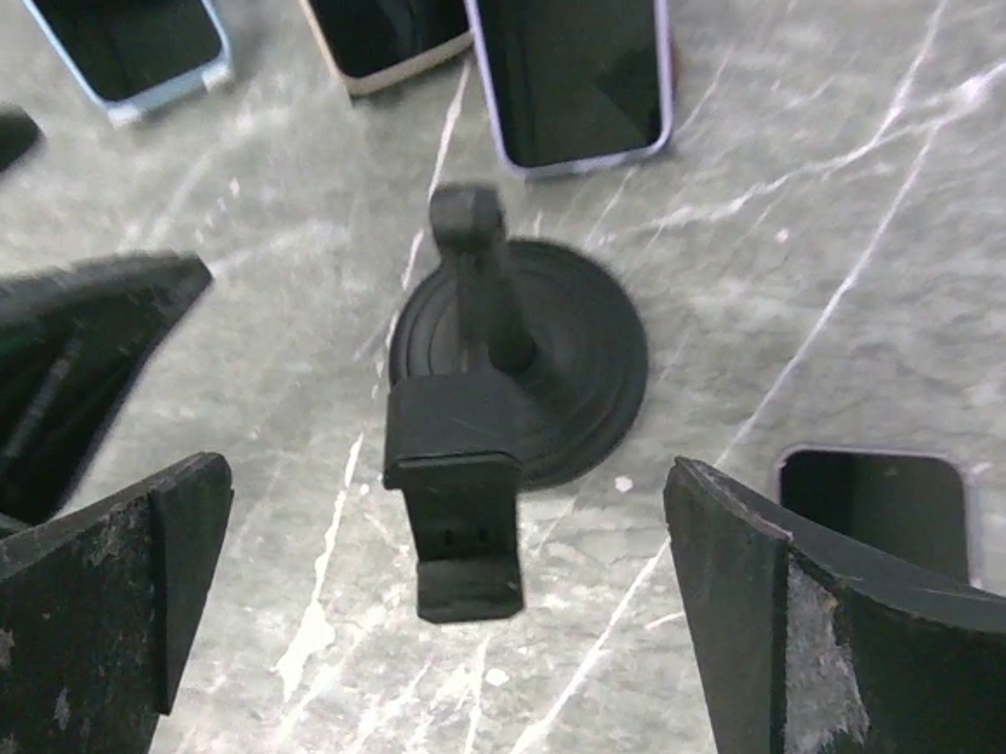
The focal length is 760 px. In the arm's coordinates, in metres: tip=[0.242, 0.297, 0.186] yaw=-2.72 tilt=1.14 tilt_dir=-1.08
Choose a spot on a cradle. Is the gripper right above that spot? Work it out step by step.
Cradle: pixel (457, 494)
Going straight down, the gripper lands at: (461, 490)
Offset right in the picture ~ -0.001 m
Offset up in the picture ~ -0.001 m
Picture right, in the arm's axes = (cos(yaw), sin(yaw)) = (cos(-2.72), sin(-2.72)) = (-0.912, -0.409)
Picture up, in the arm's axes = (-sin(yaw), cos(yaw)) = (0.409, -0.912)
Move = offset right * picture right + offset up * picture up = -0.001 * (-0.912, -0.409) + (-0.001) * (0.409, -0.912) = (0.001, 0.001) m
Goal = tip + move = (0.242, 0.297) + (0.001, 0.001) = (0.243, 0.298) m
Length of the move = sqrt(0.001**2 + 0.001**2) = 0.001 m
Lined up (within 0.02 m)? 0.001 < 0.02, so yes
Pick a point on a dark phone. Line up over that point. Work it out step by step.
Dark phone: pixel (874, 506)
Going straight down, the gripper lands at: (461, 490)
Offset right in the picture ~ 0.136 m
Offset up in the picture ~ 0.009 m (measured in the arm's xy plane; from this camera angle, the point appears below the landing spot)
Picture right, in the arm's axes = (cos(yaw), sin(yaw)) = (cos(-2.72), sin(-2.72)) = (-0.912, -0.409)
Picture up, in the arm's axes = (-sin(yaw), cos(yaw)) = (0.409, -0.912)
Move = offset right * picture right + offset up * picture up = 0.136 * (-0.912, -0.409) + 0.009 * (0.409, -0.912) = (-0.120, -0.064) m
Goal = tip + move = (0.242, 0.297) + (-0.120, -0.064) = (0.122, 0.233) m
Length of the move = sqrt((-0.120)**2 + (-0.064)**2) = 0.136 m
Already lined up (within 0.02 m)? 0.136 >= 0.02, so no
